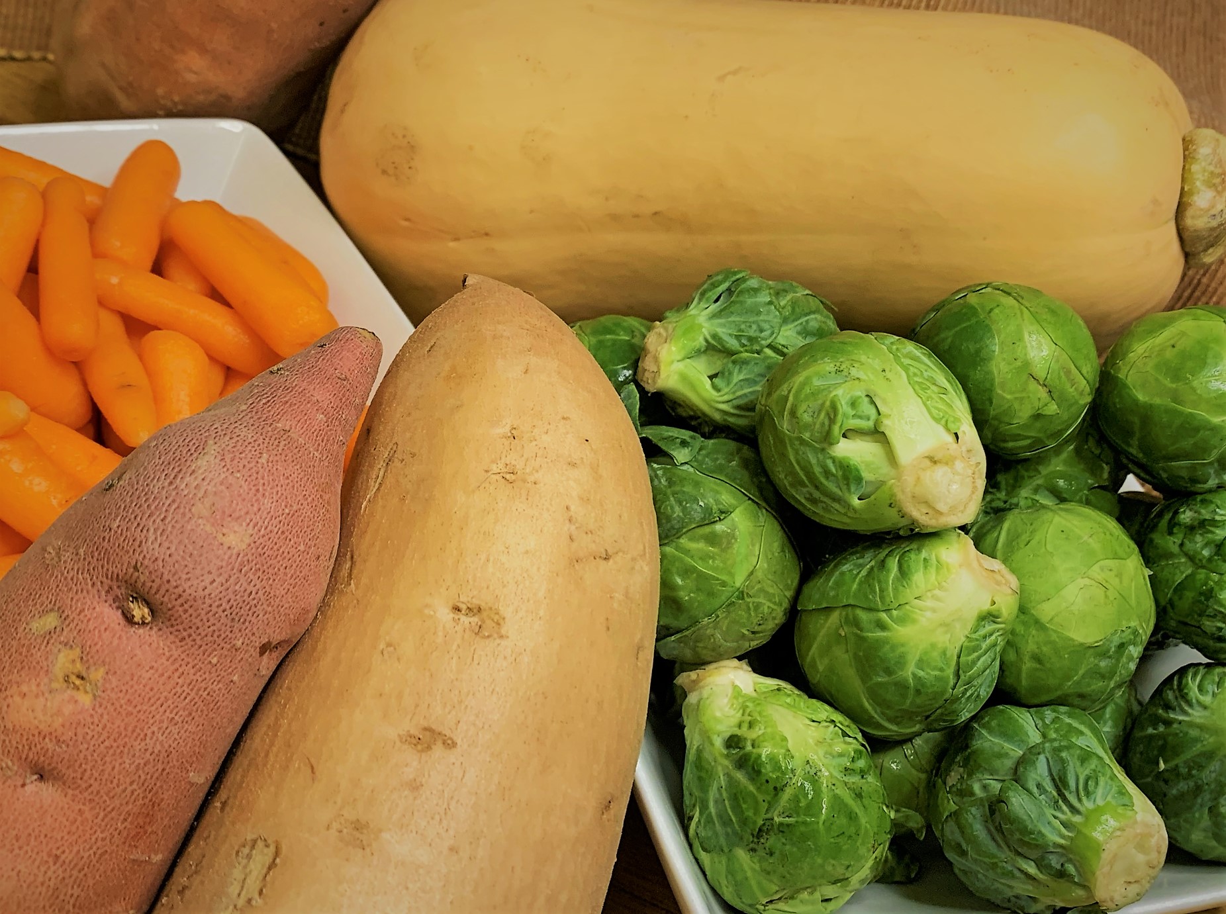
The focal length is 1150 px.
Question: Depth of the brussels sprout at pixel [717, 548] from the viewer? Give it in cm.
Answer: 21.3

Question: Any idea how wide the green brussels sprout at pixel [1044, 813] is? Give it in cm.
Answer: 3.5

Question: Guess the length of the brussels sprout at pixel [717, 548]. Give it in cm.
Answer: 4.2

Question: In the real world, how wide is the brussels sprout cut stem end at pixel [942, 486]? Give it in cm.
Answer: 1.6

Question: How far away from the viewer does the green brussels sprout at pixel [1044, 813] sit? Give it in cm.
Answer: 19.6

